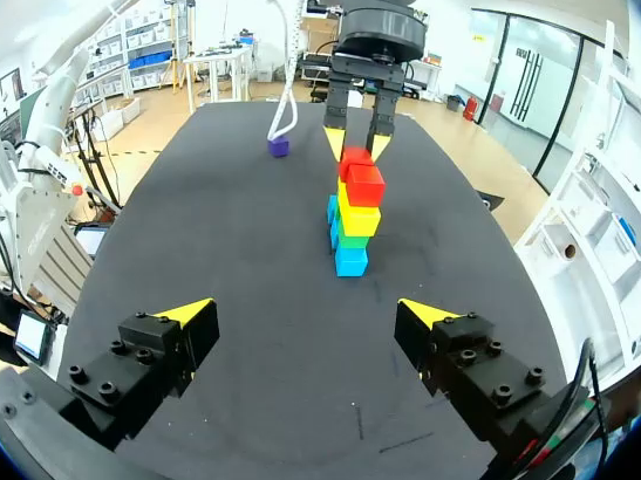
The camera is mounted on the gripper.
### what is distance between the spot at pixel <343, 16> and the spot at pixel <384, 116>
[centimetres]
11.2 centimetres

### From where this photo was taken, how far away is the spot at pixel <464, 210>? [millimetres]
409 millimetres

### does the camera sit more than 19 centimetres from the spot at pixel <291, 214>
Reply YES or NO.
YES

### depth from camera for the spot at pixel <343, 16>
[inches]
5.9 inches

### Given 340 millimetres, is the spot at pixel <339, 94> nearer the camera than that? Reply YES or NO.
YES

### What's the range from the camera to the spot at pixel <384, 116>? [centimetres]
22.7 centimetres

